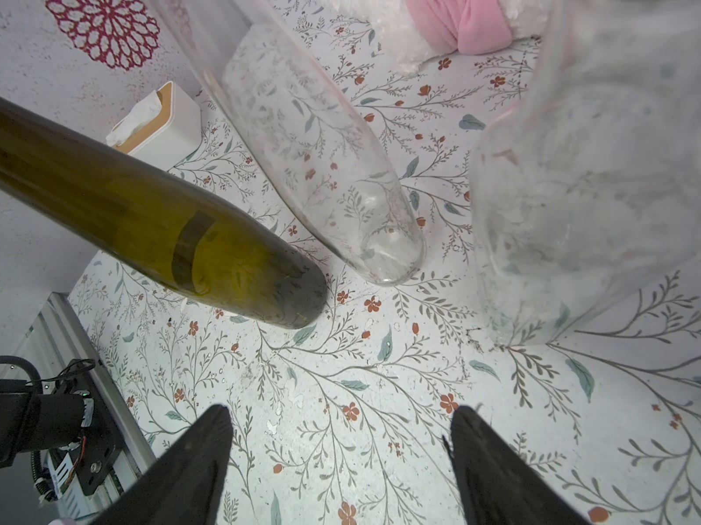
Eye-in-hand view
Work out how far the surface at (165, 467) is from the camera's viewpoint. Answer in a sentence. In this image, the depth of the surface at (165, 467) is roughly 6.8 cm.
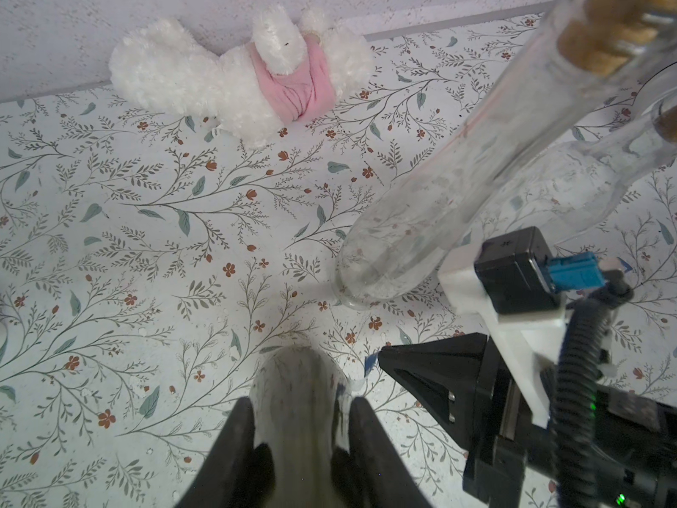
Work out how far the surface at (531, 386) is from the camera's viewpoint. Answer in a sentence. In this image, the depth of the surface at (531, 386) is roughly 15.7 cm.
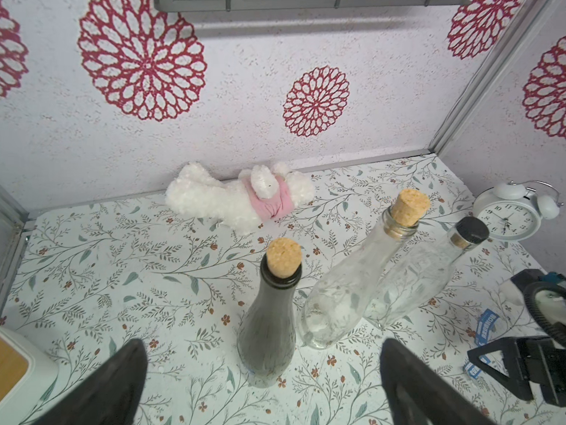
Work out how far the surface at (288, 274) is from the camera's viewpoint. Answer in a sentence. In this image, the depth of the surface at (288, 274) is roughly 15.6 cm.
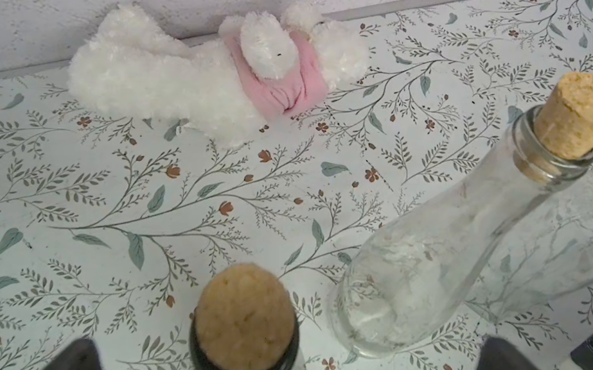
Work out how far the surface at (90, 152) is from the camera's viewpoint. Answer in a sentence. In this image, the depth of the surface at (90, 152) is roughly 48.5 cm.
